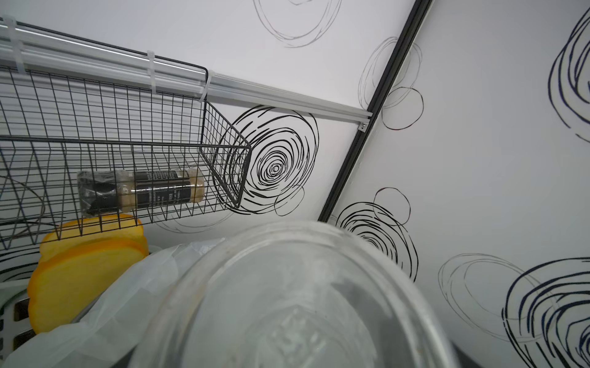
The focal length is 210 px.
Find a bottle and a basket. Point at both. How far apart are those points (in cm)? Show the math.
Bottle: at (115, 190), depth ≈ 19.1 cm
Basket: at (76, 124), depth ≈ 25.8 cm
Difference across the image ≈ 13.1 cm
Depth difference = 25.8 − 19.1 = 6.7 cm
Distance = √(difference across the image² + depth difference²) = √(13.1² + 6.7²) = 14.7 cm
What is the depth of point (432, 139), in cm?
56.2
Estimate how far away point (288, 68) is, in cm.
42.2
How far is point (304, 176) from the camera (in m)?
0.651
